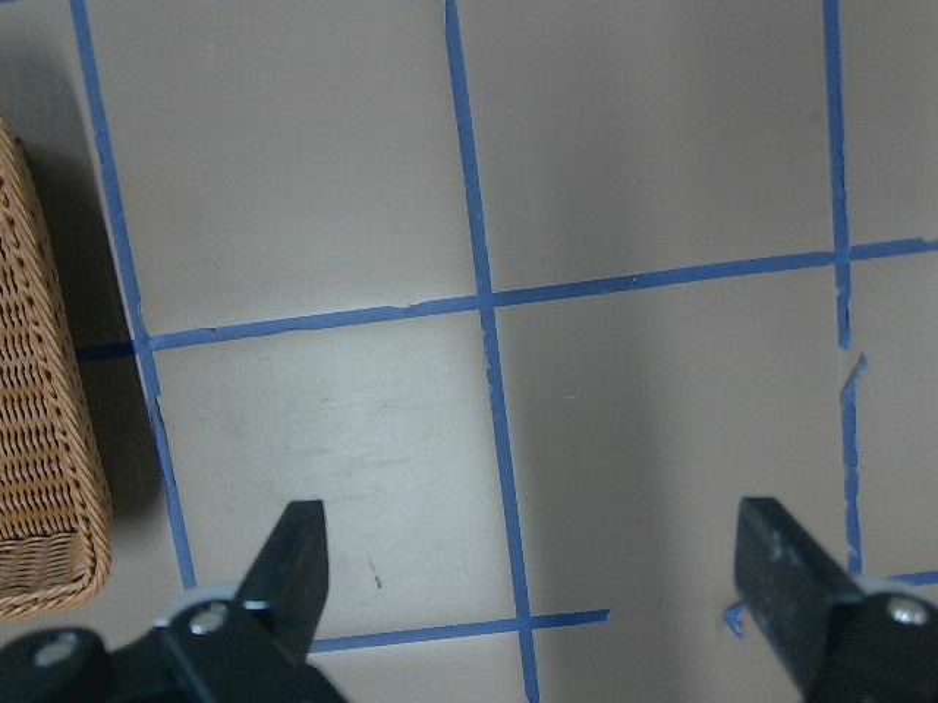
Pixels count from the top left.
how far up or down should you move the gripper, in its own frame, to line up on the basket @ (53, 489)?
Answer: Down by 119 mm.
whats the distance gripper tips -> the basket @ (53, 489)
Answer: 436 mm.
